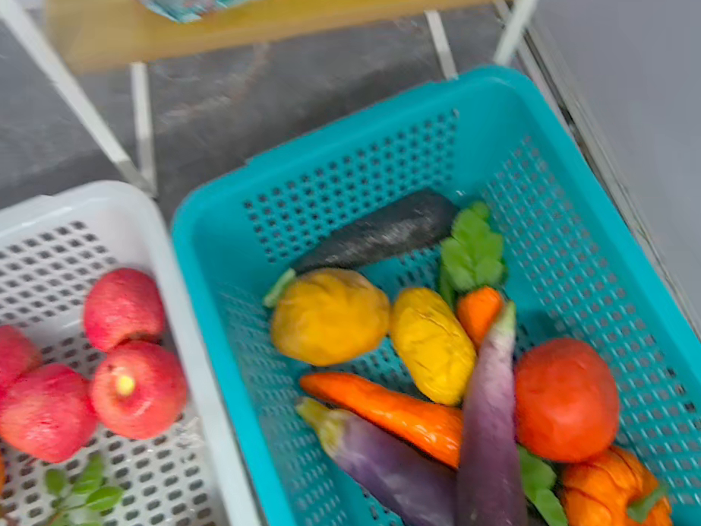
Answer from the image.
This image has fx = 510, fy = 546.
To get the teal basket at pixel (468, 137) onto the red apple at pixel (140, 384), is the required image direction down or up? down
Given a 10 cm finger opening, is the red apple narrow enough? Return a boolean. true
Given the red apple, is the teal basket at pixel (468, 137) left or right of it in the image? right
